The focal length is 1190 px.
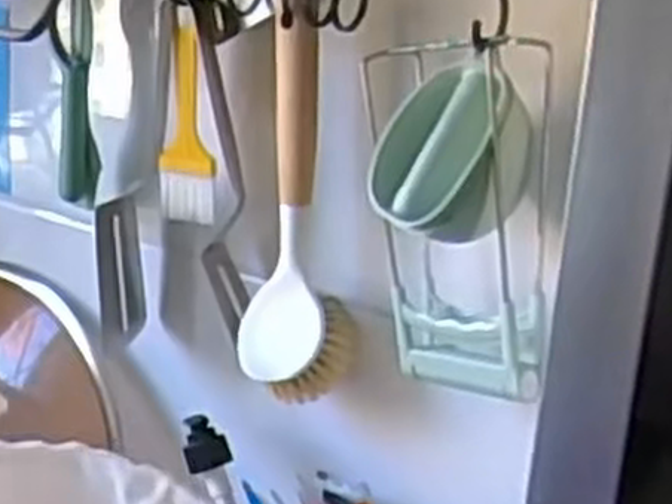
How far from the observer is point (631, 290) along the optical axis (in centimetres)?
57.4

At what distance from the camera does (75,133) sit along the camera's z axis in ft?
2.607

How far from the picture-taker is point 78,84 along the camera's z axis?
781 mm

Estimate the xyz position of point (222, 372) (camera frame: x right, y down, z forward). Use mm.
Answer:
(-81, 85, 842)

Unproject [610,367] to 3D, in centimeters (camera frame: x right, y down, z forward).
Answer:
(12.6, 5.4, 58.7)

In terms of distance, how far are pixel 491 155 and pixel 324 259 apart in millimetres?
181

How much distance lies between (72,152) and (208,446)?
0.717 ft

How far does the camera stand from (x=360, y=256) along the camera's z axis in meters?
0.746

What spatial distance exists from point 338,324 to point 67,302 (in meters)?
0.252

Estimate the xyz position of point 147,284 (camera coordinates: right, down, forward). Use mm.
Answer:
(-134, 23, 845)

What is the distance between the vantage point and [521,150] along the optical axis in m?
0.641

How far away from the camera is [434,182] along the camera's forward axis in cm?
62.6

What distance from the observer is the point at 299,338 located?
73.2 centimetres

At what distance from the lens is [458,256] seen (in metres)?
0.696

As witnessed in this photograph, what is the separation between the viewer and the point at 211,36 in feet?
2.401
